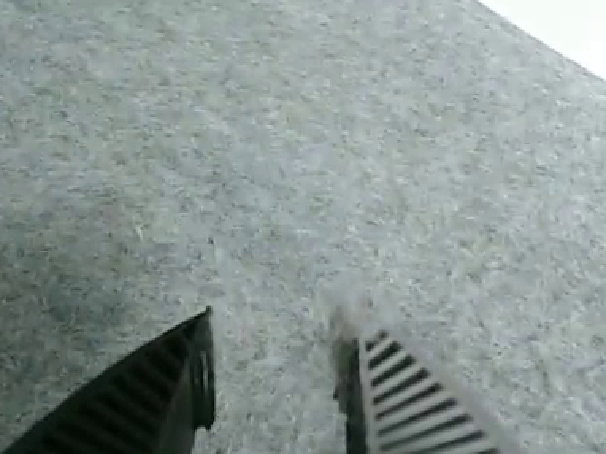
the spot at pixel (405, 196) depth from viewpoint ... 0.355 meters
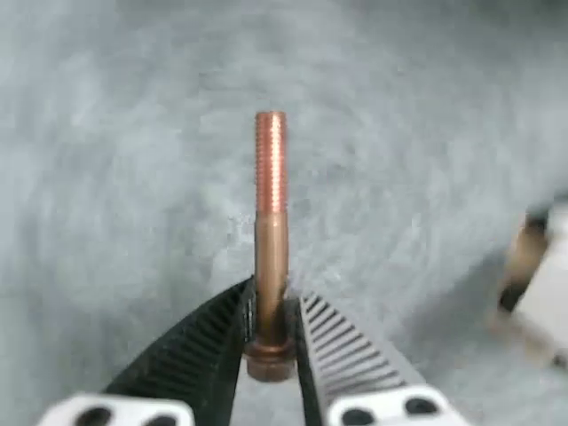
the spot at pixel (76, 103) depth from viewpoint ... 0.166 meters
